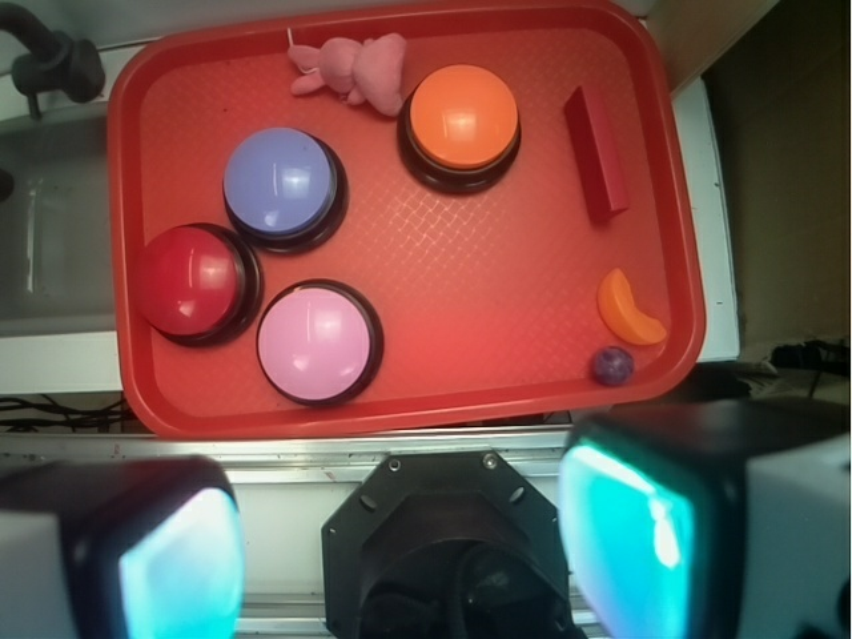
[request] To get the block seen at [594, 152] to the horizontal middle of the wrist-camera image, which way does it need to be moved sideways?
[reply] Left.
[request] Look at the block seen at [594, 152]: is the orange button to its left or its right in the photo?
[reply] Left.
[request] Would a 1.6 cm gap between the fingers be wide enough for the block seen at [594, 152]?
[reply] No.
